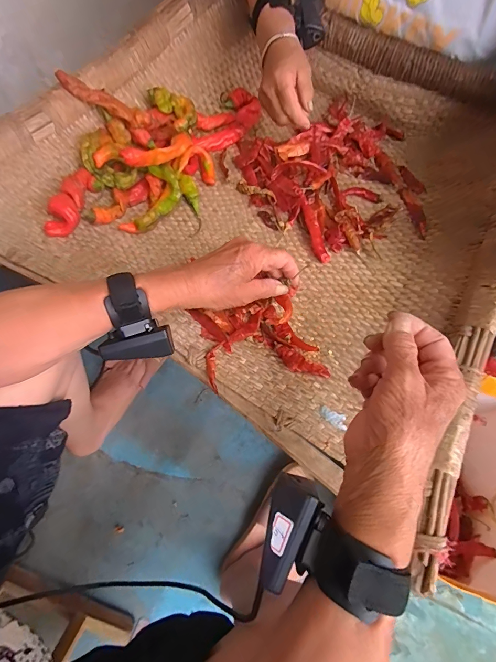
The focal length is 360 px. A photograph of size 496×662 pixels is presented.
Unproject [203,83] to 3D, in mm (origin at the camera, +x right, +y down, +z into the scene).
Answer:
(-73, -408, 586)

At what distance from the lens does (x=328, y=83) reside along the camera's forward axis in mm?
606

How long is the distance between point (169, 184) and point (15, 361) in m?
0.324

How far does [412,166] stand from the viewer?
1.905ft

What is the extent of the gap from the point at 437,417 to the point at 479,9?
57.0 centimetres

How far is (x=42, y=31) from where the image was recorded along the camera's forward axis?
76.8cm

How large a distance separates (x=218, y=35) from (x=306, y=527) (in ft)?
2.326

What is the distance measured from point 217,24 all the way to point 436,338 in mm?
616

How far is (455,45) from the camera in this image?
508mm

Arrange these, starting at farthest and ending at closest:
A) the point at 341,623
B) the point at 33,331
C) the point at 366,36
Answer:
1. the point at 366,36
2. the point at 33,331
3. the point at 341,623

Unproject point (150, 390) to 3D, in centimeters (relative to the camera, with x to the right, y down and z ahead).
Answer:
(-21.1, 12.8, 76.8)

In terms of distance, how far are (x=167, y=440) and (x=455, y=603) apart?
62.4 centimetres

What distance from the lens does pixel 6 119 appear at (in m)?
0.420

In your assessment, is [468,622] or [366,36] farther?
[468,622]

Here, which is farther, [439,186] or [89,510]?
[89,510]

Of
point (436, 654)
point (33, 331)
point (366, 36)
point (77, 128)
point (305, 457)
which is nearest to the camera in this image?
point (33, 331)

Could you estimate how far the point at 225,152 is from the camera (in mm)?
558

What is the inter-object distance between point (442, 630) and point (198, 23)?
1.109 metres

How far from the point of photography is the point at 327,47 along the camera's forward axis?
56.8cm

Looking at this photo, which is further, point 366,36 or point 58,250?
point 366,36

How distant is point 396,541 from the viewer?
0.675 feet

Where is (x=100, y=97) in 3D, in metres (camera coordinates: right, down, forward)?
(-0.192, -0.305, 0.466)

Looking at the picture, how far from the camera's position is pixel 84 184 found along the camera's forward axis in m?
0.464
